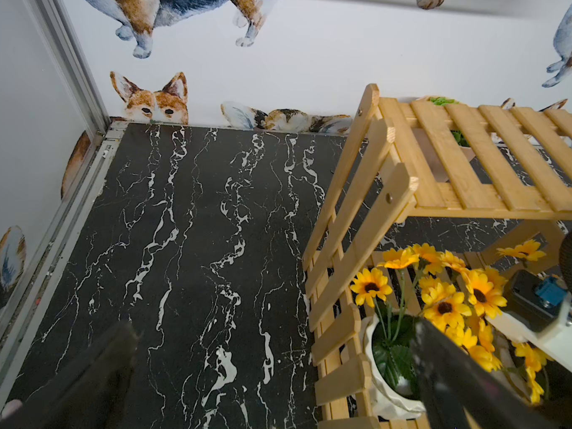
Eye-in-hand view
(1) Which is closer to the manipulator's fingertips, the wooden bar @ (463, 177) or the white pot @ (393, 406)? Return JSON.
Solution: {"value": "wooden bar"}
